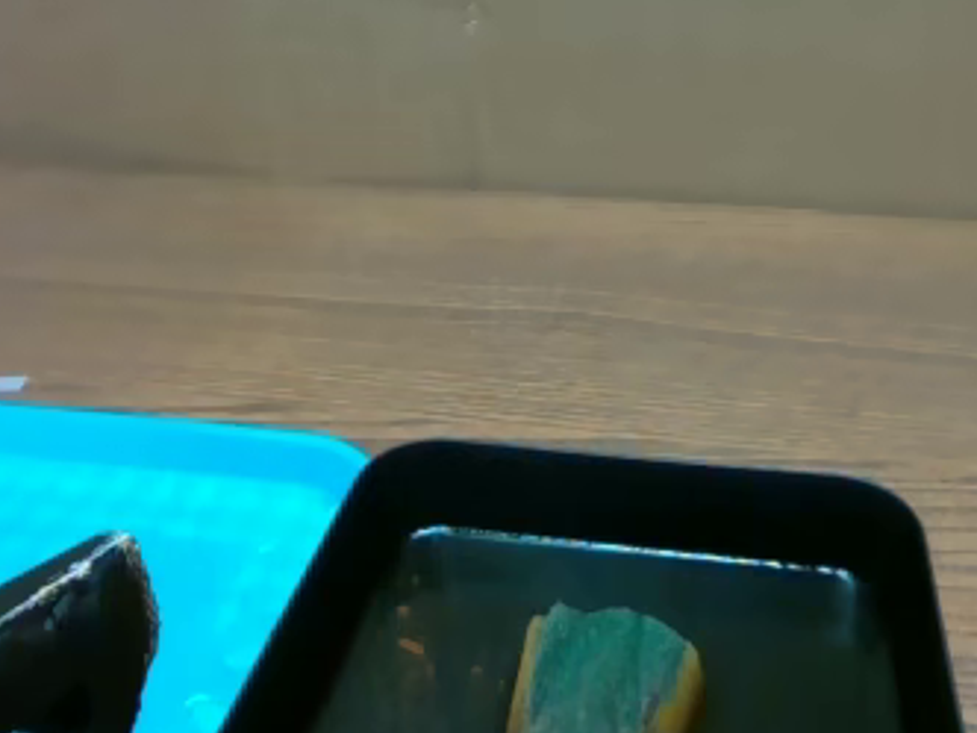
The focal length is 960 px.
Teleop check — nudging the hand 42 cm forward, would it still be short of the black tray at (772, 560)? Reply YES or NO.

NO.

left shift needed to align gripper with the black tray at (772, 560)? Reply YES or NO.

NO.

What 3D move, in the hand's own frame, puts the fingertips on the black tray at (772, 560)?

5.8 cm to the right / 17.2 cm down / 18.8 cm forward.

